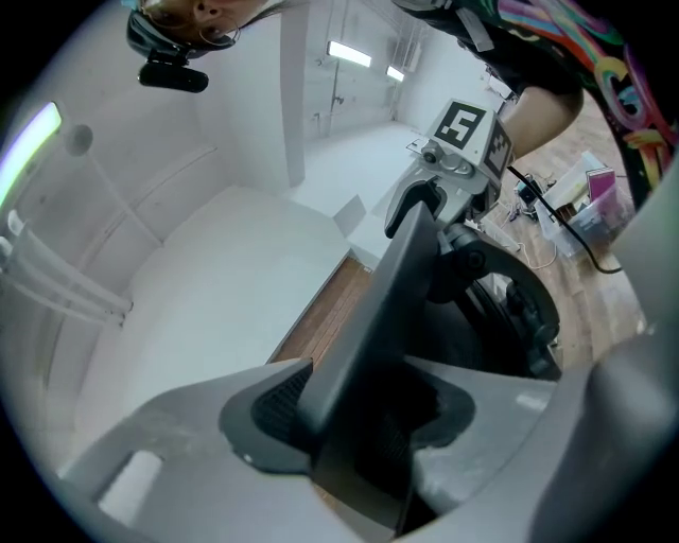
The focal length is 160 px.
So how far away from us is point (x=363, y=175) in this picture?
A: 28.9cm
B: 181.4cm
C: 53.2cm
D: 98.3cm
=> B
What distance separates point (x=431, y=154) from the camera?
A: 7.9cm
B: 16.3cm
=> B
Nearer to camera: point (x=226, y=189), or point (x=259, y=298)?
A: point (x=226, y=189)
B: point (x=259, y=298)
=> B
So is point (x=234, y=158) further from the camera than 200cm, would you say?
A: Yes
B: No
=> B
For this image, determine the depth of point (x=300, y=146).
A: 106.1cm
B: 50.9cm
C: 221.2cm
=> A
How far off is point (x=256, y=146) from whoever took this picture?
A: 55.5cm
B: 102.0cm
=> B
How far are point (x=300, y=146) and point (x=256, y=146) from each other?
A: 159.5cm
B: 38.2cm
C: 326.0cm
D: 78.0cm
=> B
